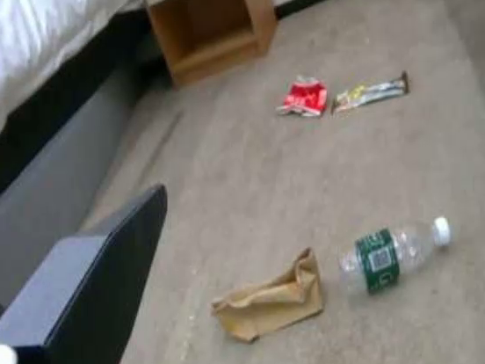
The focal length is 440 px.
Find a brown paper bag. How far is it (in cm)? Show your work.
Location: (254, 310)
Edge pixels: (226, 330), (319, 277)
Size in the image = √((319 − 226)² + (330 − 277)²) = 107 px
Actual size ≈ 16.8 cm
Depth = focal length × actual size ÷ size in the image = 440 × 16.8 ÷ 107 = 69.1 cm
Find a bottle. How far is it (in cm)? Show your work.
Location: (386, 253)
Edge pixels: (341, 278), (449, 227)
Size in the image = √((449 − 341)² + (278 − 227)²) = 119 px
Actual size ≈ 18.0 cm
Depth = focal length × actual size ÷ size in the image = 440 × 18.0 ÷ 119 = 66.6 cm
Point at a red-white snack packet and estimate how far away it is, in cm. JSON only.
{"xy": [307, 93], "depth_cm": 123.6}
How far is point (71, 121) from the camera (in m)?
1.308
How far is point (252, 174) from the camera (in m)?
1.087
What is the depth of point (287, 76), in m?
1.467
